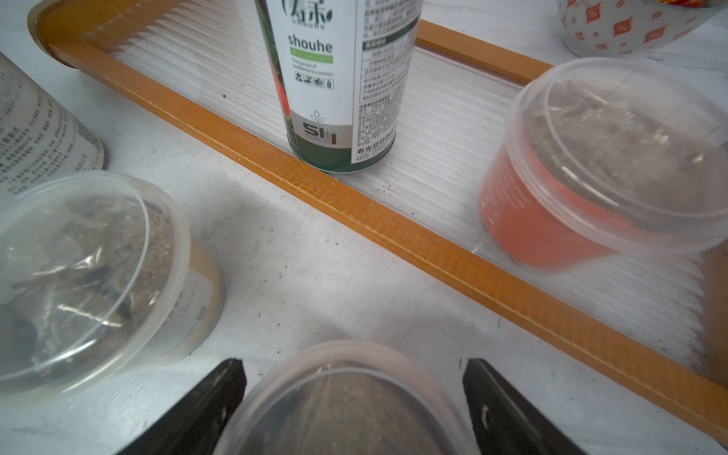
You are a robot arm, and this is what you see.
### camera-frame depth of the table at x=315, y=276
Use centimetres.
Its depth is about 15.1cm.

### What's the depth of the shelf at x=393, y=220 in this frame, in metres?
About 0.148m.

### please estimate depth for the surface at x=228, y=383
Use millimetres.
Estimated at 84mm.

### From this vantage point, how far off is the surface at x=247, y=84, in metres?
Roughly 0.214m.

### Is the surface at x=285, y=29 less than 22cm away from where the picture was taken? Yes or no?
Yes

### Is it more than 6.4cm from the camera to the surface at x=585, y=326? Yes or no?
Yes

